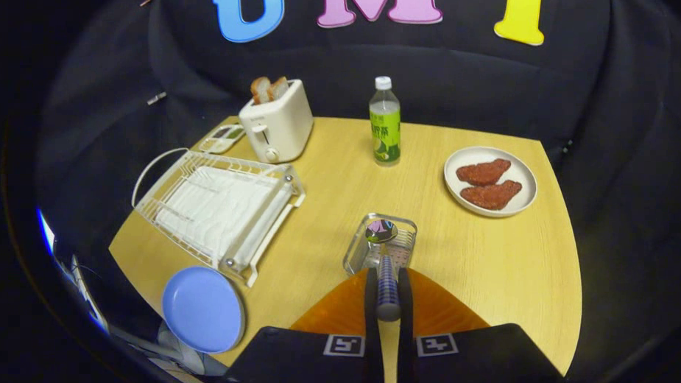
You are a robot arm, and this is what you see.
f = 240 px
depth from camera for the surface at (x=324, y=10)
around 49.0 cm
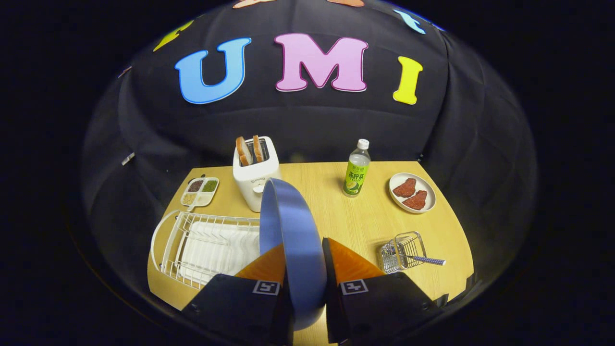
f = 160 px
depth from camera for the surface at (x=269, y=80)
around 42.7 cm
